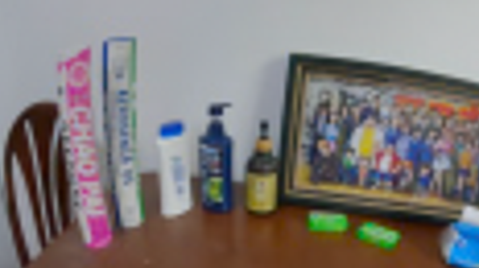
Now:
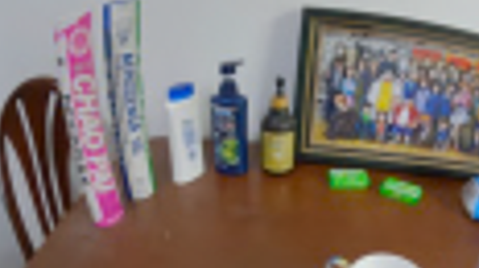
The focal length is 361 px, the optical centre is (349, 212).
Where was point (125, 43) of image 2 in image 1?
[121, 79]
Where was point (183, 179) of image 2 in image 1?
[171, 212]
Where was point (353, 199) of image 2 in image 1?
[331, 242]
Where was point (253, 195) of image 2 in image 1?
[236, 233]
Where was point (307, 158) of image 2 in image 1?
[290, 200]
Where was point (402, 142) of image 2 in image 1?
[384, 187]
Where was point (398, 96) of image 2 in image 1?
[380, 142]
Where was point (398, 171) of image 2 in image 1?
[377, 216]
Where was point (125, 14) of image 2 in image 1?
[122, 52]
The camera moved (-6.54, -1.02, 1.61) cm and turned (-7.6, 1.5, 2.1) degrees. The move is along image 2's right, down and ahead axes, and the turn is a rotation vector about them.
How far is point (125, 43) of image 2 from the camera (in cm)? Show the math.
Match in image 1: (121, 79)
Lens distortion: too large to triangulate
Depth by eye: about 46.0 cm
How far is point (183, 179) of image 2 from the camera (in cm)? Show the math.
Match in image 1: (171, 212)
Lens distortion: too large to triangulate
Depth by eye: about 68.5 cm
